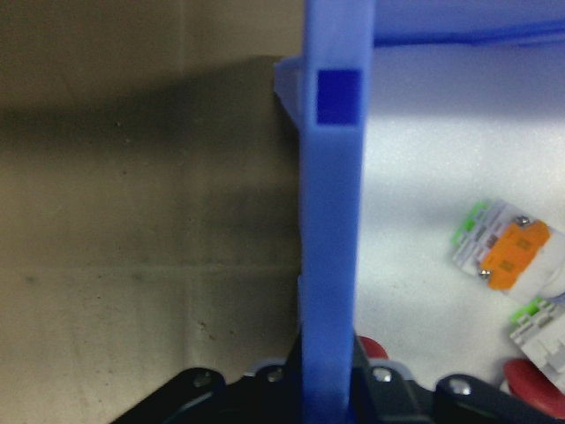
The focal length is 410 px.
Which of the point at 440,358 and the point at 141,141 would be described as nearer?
the point at 141,141

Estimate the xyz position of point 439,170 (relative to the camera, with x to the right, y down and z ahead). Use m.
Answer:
(0.074, -0.020, 0.199)

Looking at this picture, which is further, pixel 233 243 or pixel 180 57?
pixel 233 243

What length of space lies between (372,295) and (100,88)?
17.0cm

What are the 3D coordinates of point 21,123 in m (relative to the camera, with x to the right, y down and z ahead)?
(-0.123, -0.042, 0.190)

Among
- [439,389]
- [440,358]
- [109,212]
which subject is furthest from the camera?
[440,358]

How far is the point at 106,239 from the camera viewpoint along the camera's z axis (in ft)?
0.706

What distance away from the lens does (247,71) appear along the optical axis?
0.200 metres

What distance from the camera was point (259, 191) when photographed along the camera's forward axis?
0.221 m

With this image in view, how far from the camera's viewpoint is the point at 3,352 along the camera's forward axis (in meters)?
0.231

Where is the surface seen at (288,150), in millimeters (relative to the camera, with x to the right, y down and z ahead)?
(1, -33, 215)

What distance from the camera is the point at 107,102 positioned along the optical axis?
0.634 ft

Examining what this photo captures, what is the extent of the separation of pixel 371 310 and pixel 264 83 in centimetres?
13.2

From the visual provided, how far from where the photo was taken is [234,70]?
0.199 metres

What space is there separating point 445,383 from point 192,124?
0.520 ft

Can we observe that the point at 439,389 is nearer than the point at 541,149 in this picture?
Yes

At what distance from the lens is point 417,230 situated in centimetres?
20.9

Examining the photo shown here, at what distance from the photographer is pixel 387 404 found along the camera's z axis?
9.7 centimetres

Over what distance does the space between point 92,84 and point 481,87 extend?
180 millimetres

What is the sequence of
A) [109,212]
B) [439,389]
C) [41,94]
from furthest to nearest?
[109,212] > [41,94] > [439,389]

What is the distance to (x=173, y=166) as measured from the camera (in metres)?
0.209
